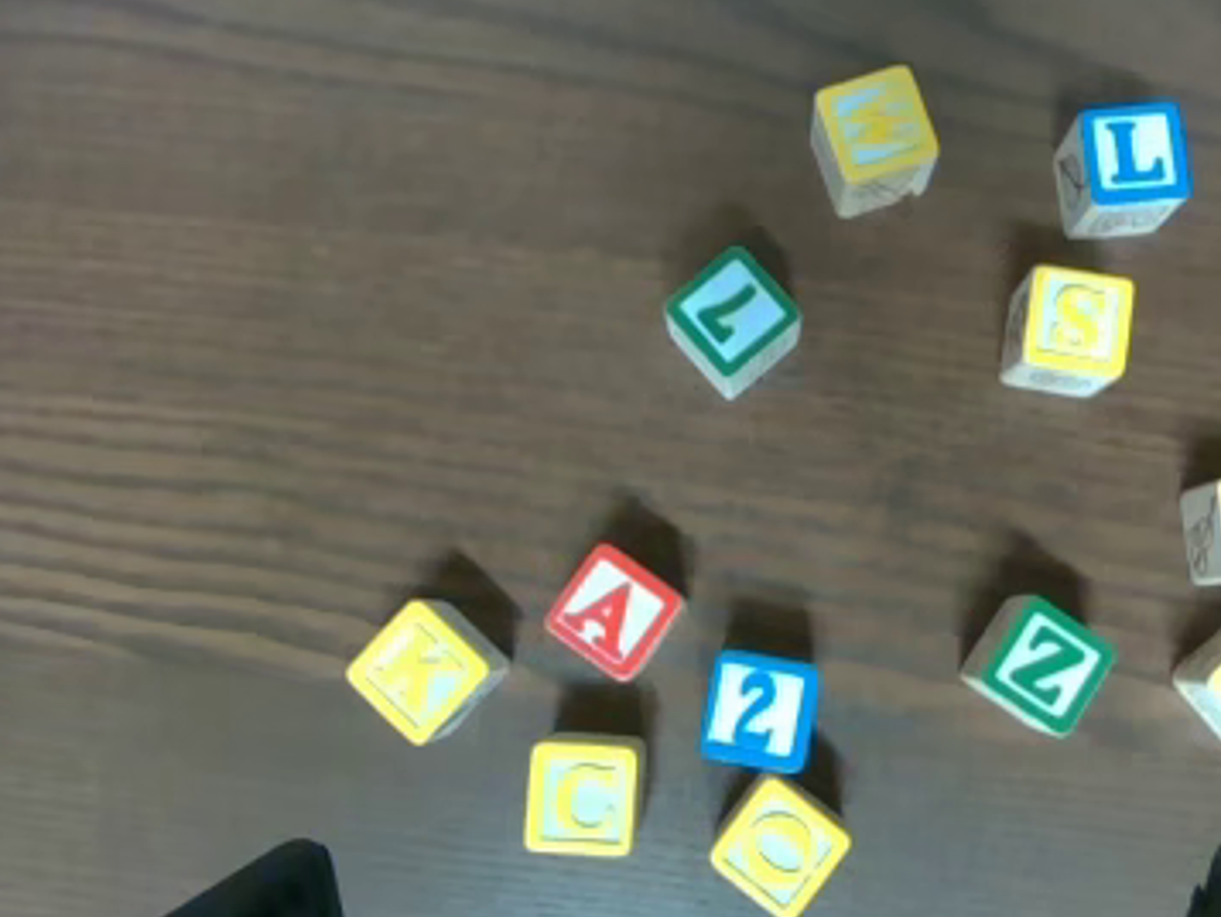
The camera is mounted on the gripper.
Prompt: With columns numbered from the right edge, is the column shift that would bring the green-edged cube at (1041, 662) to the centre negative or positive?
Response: positive

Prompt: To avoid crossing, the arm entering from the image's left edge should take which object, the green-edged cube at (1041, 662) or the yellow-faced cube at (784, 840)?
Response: the yellow-faced cube

